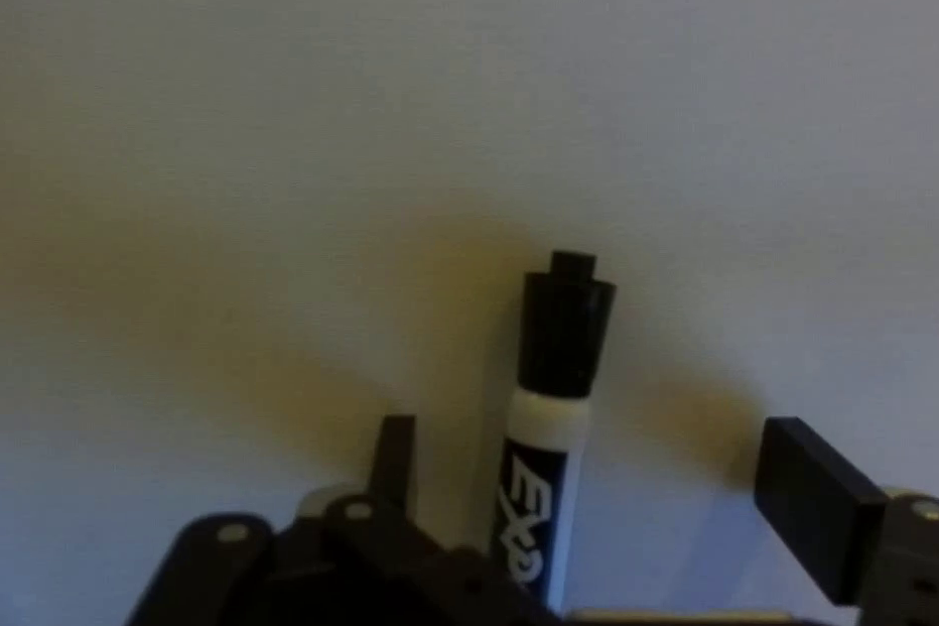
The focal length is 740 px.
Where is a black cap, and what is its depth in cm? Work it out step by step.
Position in the image: (567, 297)
Opposite edges: (560, 397), (573, 252)
Size in pixels = √((573 − 560)² + (397 − 252)²) = 146 px
Physical size ≈ 2.9 cm
Depth = focal length × physical size / size in pixels = 740 × 2.9 / 146 = 14.7 cm
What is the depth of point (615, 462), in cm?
16.5
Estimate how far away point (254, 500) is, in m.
0.164
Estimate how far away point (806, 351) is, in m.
0.161
